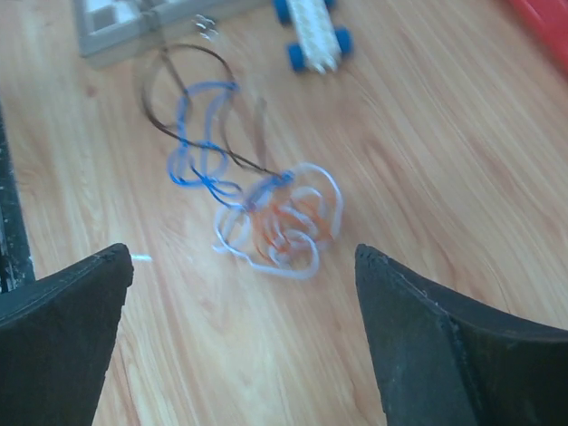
In the depth comparison of the surface at (308, 308) and the surface at (476, 18), the closer one is the surface at (308, 308).
The distance from the surface at (389, 225) to the surface at (260, 226) is 11.5 cm.
The distance separating the surface at (244, 260) and the surface at (476, 18) is roughly 32.7 cm.
The z-distance from the camera to the surface at (545, 316) is 31.2 cm.
Along the camera's viewing axis, the surface at (260, 226) is 36.3 cm out.
